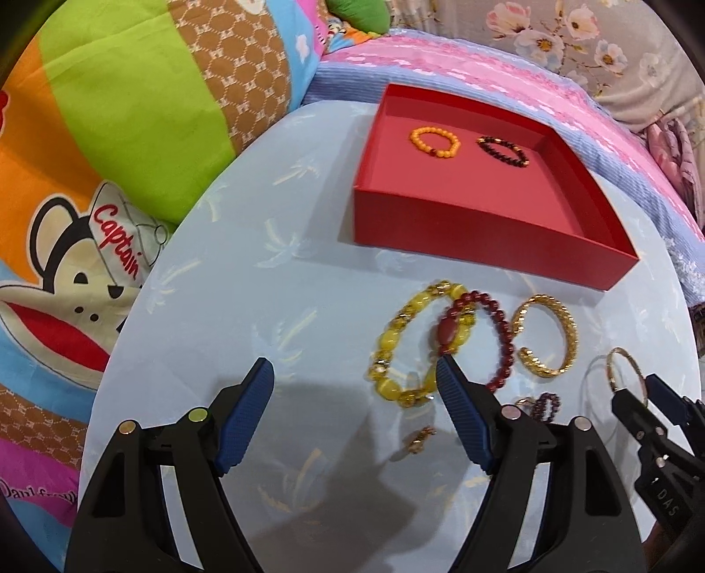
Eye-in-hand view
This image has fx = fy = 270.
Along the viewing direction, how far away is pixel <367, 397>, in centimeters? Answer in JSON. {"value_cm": 13.5}
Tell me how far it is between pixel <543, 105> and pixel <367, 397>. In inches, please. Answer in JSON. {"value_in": 24.2}
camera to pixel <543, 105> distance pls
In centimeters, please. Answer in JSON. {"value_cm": 35.4}
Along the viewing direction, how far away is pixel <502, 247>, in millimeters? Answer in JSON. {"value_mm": 159}
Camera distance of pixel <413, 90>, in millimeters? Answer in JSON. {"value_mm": 265}
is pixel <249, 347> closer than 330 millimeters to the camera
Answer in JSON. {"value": true}
